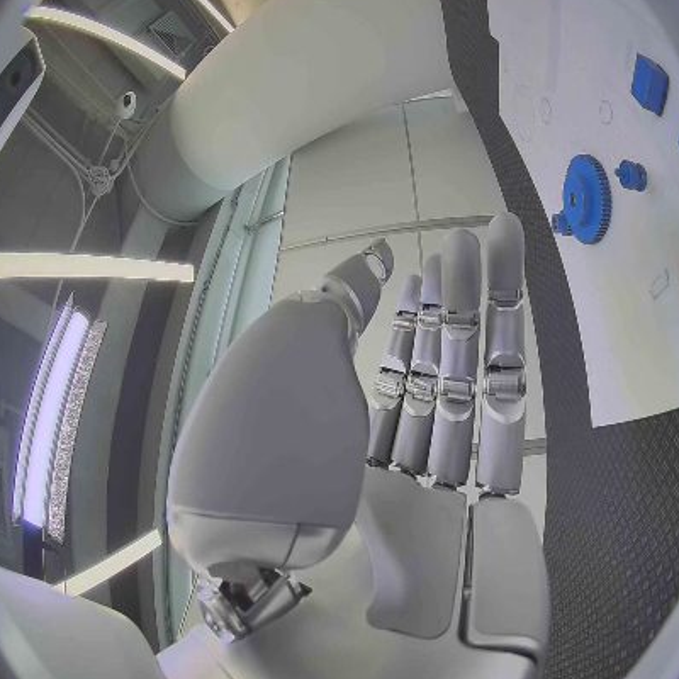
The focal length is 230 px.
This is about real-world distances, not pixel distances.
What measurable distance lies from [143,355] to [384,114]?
2425mm

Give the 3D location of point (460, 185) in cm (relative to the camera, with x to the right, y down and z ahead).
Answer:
(73.3, -74.6, 116.5)

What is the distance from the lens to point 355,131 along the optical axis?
5.300 ft

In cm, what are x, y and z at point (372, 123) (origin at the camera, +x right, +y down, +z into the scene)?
(26.3, -141.7, 156.0)

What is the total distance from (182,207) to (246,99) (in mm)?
1007

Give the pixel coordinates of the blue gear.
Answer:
(584, 194)

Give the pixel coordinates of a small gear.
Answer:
(630, 177)

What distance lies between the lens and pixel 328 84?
94.5cm

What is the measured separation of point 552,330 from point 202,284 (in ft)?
6.596

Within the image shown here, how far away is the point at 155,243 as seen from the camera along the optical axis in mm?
1512

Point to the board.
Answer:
(613, 314)

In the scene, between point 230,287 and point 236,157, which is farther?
point 230,287

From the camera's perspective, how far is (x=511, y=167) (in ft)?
0.839

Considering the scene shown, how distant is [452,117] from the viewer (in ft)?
4.172

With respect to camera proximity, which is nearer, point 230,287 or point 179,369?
point 179,369

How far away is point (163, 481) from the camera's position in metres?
1.236

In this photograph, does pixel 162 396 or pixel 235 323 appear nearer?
pixel 162 396

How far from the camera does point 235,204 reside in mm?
1944

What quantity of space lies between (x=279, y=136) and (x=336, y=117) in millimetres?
383

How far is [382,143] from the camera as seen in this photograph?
57.87 inches
